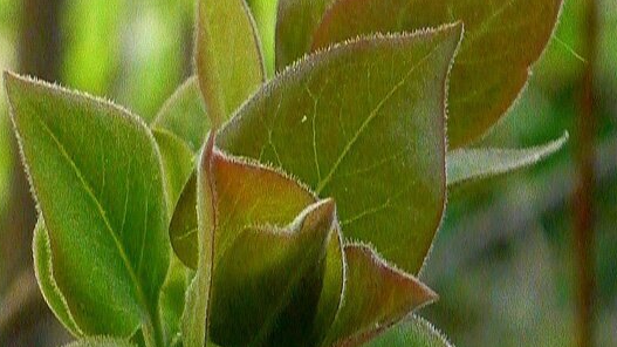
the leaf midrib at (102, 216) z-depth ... 19.6 centimeters
